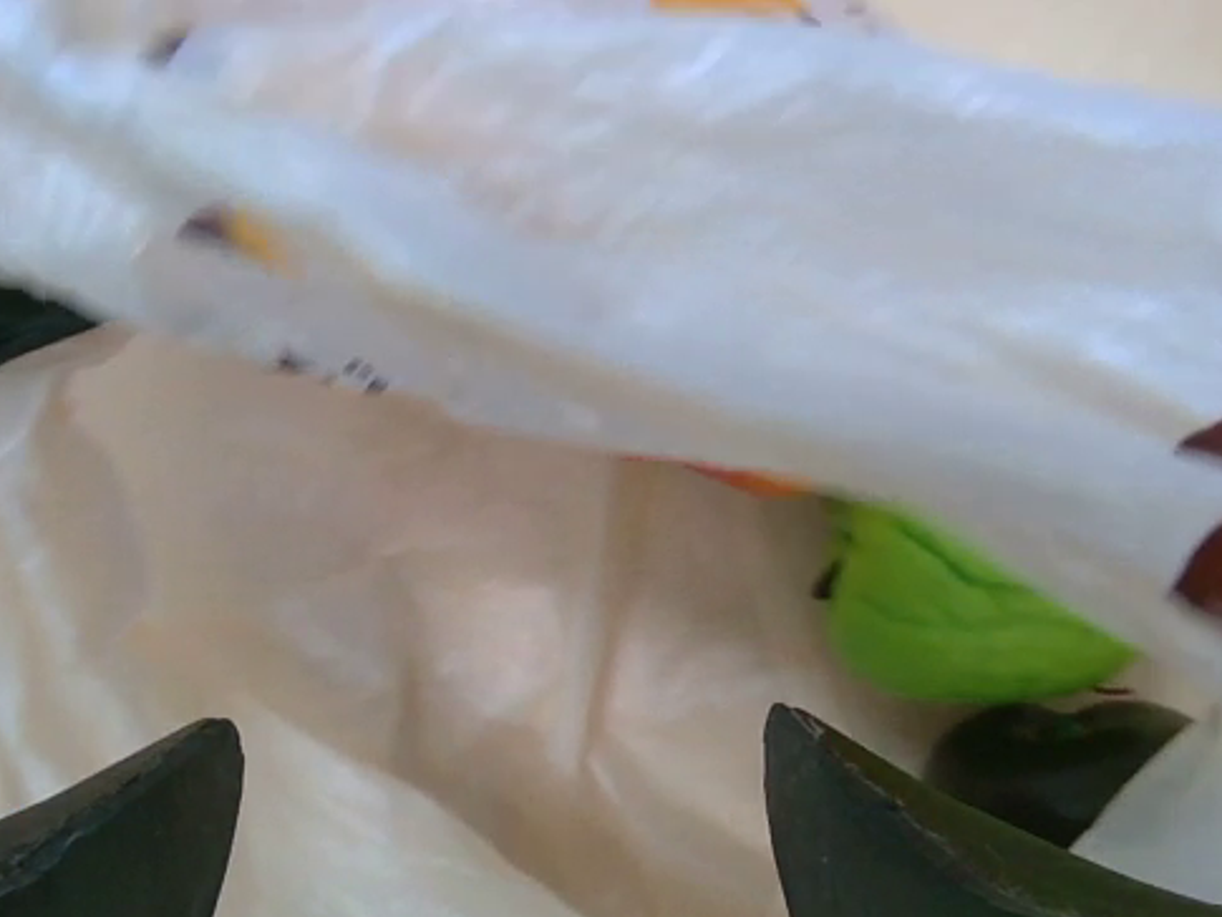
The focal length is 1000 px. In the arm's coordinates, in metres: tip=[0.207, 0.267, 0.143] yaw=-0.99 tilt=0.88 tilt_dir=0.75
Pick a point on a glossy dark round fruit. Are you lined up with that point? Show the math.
Glossy dark round fruit: at (1024, 764)
Going straight down, the gripper lands at: (609, 678)
Gap right in the image: about 0.099 m
Gap up in the image: about -0.019 m
Image right, in the arm's axes = (cos(yaw), sin(yaw)) = (cos(-0.99), sin(-0.99)) = (0.549, -0.836)
Image up, in the arm's axes = (-sin(yaw), cos(yaw)) = (0.836, 0.549)
Move = gap right * image right + gap up * image up = 0.099 * (0.549, -0.836) + (-0.019) * (0.836, 0.549) = (0.038, -0.093) m
New position = tip + move = (0.207, 0.267) + (0.038, -0.093) = (0.245, 0.174) m
Distance to move = sqrt(0.038^2 + (-0.093)^2) = 0.100 m
Lined up (within 0.02 m)? 0.100 >= 0.02, so no
